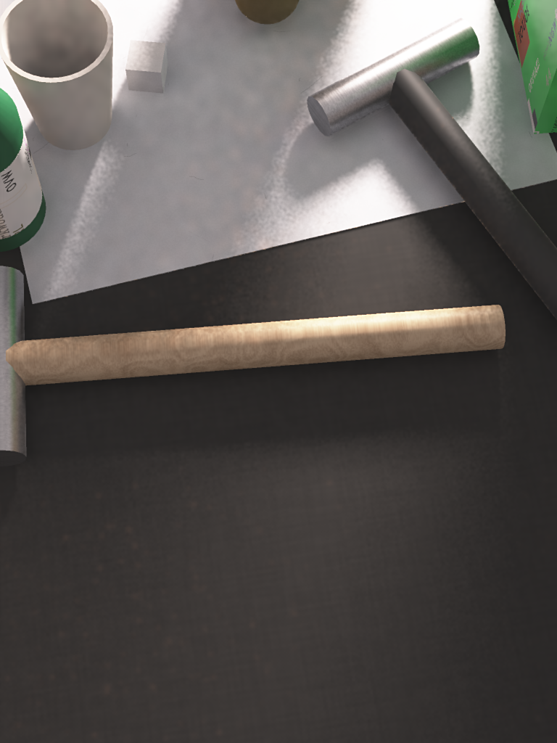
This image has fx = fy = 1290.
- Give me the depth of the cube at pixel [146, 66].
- Estimated at 78.7cm.
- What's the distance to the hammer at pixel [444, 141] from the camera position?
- Around 76.6cm.
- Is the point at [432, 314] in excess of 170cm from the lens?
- No.
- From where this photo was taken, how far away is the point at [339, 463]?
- 71.5cm from the camera.
